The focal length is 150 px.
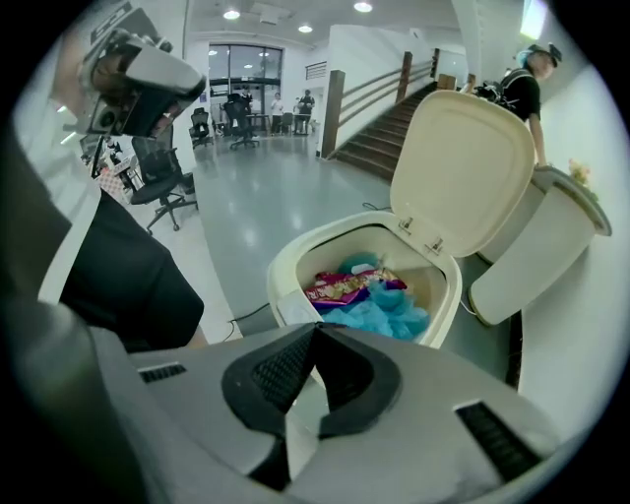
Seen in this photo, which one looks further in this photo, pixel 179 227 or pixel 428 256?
pixel 179 227

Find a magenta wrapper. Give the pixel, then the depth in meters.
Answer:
(340, 287), 0.278 meters

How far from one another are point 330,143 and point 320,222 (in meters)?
1.83

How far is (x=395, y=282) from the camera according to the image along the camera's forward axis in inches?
10.92

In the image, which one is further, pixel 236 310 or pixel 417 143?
pixel 236 310

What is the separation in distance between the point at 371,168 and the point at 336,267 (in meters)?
2.02

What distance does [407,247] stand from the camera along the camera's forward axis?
0.922 feet

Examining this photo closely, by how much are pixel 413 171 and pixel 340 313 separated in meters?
0.26

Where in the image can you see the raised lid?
(464,172)

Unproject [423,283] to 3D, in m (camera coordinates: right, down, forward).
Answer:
(0.230, 0.077, 0.268)

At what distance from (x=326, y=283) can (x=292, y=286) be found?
14.4cm

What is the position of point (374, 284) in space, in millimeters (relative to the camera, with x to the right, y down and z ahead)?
(114, 72, 270)

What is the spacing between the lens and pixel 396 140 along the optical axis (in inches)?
72.91

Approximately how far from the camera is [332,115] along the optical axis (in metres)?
1.75

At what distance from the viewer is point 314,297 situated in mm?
256

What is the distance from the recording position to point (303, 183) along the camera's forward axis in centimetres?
144.9

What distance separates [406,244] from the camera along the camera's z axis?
11.01 inches

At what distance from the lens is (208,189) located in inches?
52.85

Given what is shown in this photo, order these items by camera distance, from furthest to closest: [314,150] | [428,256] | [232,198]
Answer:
[314,150] > [232,198] > [428,256]
